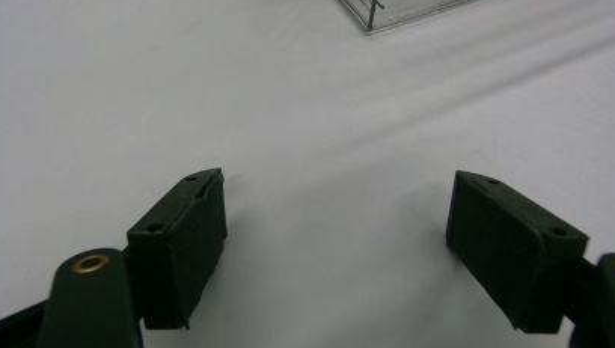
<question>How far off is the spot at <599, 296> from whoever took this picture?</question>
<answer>57 millimetres.</answer>
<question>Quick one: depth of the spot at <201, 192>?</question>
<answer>79 millimetres.</answer>
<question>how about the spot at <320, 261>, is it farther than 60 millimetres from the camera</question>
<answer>Yes.</answer>
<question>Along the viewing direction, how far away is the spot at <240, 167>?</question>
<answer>119 millimetres.</answer>
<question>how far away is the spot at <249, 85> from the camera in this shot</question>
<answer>138 millimetres.</answer>
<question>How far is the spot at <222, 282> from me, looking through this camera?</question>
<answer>99 millimetres.</answer>
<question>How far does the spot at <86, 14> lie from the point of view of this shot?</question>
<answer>162 millimetres.</answer>
